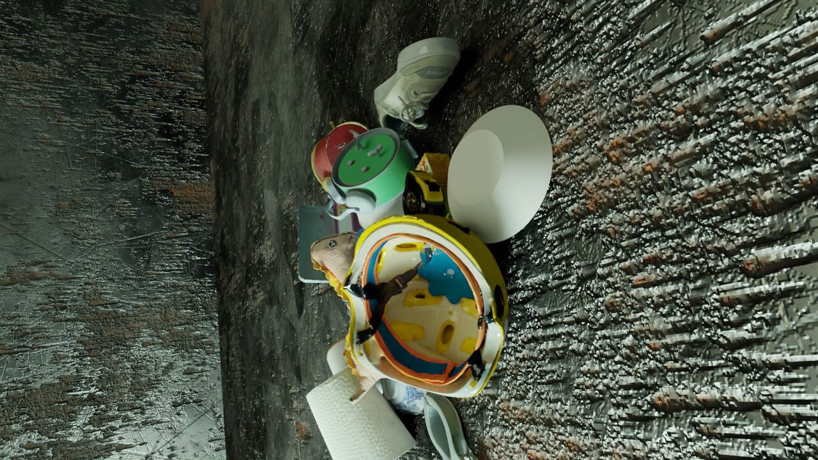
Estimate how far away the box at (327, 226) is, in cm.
112.9
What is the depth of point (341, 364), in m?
1.060
